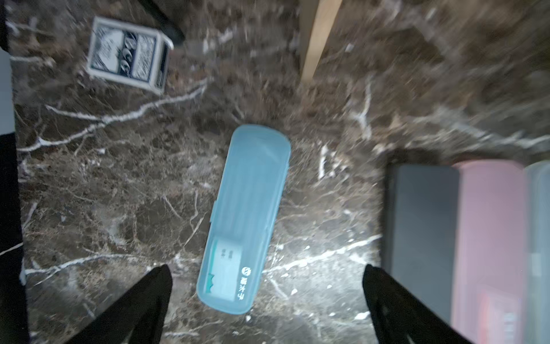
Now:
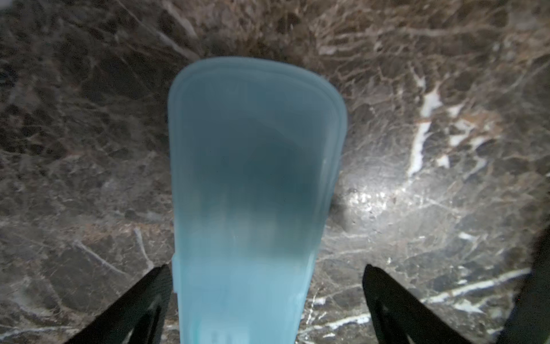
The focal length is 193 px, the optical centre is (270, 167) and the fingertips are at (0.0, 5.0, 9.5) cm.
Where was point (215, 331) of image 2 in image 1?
[224, 248]
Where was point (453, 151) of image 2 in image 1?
[335, 170]
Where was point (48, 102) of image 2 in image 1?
[181, 131]
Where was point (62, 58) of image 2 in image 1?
[194, 117]
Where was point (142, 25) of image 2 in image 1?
[226, 111]
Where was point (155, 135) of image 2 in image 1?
[219, 149]
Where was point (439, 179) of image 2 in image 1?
[331, 182]
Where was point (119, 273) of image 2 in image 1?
[178, 217]
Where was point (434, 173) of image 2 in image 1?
[329, 178]
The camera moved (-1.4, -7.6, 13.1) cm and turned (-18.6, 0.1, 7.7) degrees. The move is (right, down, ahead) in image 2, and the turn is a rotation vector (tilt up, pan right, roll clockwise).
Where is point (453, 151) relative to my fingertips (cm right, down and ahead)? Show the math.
Same point in image 1: (335, 170)
Lens distortion: small
Without the rotation = (335, 170) rotated by (18.6, -0.1, -7.7) degrees = (334, 96)
Shift in x = 334 - 453 = -119 px
Pixels from centre = 334 - 270 = 64 px
Depth = (focal length · move right - pixels from centre · move ahead) / shift = (193 · (-1.4) - 64 · 13.1) / (-119) = (-270.2 - 838.4) / (-119) = -1108.6 / (-119) = 9.3 cm
Right of the camera = (x - centre x) · depth / focal length = (453 - 270) · 9.3 / 193 = 8.8 cm
Down from the camera = (y - centre y) · depth / focal length = (151 - 167) · 9.3 / 193 = -0.8 cm
Offset = (right, down, depth) - fingertips = (8.8, -0.8, 9.3) - (0.0, 5.0, 9.5) = (8.8, -5.8, -0.2) cm
Between the fingers? no
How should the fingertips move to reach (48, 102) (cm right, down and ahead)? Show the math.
Same point in image 1: (181, 131)
Lens distortion: small
Without the rotation = (181, 131) rotated by (18.6, -0.1, -7.7) degrees = (161, 74)
Shift in x = 161 - 48 = 113 px
Pixels from centre = 161 - 270 = -109 px
Depth = (focal length · move right - pixels from centre · move ahead) / shift = (193 · (-1.4) - (-109) · 13.1) / 113 = (-270.2 - (-1427.9)) / 113 = 1157.7 / 113 = 10.2 cm
Right of the camera ≈ -11.8 cm
Down from the camera ≈ -3.2 cm
Offset = (right, down, depth) - fingertips = (-11.8, -3.2, 10.2) - (0.0, 5.0, 9.5) = (-11.8, -8.2, 0.7) cm
Between the fingers? no
